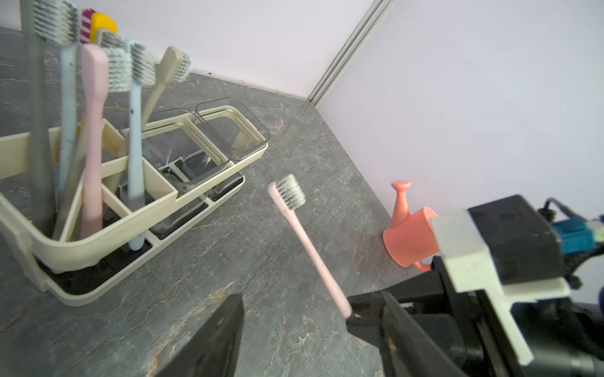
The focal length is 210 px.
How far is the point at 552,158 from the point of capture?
1.540 ft

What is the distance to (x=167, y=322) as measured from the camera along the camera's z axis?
0.687ft

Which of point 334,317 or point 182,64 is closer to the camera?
point 182,64

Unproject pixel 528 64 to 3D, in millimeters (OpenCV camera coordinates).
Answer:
(502, -255, 474)

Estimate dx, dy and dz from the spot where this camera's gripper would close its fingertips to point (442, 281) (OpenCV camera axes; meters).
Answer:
(0.098, 0.013, 0.056)

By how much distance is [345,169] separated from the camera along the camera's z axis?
0.629m

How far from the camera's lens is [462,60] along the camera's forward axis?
53.9 cm

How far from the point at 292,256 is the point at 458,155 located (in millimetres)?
519

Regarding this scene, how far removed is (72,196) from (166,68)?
0.346 feet

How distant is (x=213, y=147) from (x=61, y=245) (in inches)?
5.65

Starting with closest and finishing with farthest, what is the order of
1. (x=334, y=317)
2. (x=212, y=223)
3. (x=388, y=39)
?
1. (x=212, y=223)
2. (x=334, y=317)
3. (x=388, y=39)

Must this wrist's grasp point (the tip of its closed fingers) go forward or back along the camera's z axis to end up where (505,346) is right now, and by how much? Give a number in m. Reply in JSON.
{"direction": "forward", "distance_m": 0.025}

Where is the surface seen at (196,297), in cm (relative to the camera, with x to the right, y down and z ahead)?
(-12.0, 11.6, 23.5)

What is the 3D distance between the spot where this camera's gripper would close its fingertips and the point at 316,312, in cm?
25.2

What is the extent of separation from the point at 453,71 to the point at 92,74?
704mm

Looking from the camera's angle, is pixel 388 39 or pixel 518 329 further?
pixel 388 39

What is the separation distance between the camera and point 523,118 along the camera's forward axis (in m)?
0.488

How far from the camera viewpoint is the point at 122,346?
183 millimetres

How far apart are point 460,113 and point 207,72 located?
0.637 m

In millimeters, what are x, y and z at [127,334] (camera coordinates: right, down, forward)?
(-158, 124, 189)

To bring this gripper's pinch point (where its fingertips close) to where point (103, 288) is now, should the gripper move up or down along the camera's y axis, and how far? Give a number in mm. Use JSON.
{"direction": "down", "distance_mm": 34}

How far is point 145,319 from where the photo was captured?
0.659 ft

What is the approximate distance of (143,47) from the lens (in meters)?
0.122

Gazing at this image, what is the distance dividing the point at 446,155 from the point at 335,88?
405 mm

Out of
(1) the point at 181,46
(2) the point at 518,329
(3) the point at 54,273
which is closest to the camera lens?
(2) the point at 518,329

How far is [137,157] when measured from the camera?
0.160m

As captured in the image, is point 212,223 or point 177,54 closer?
point 177,54
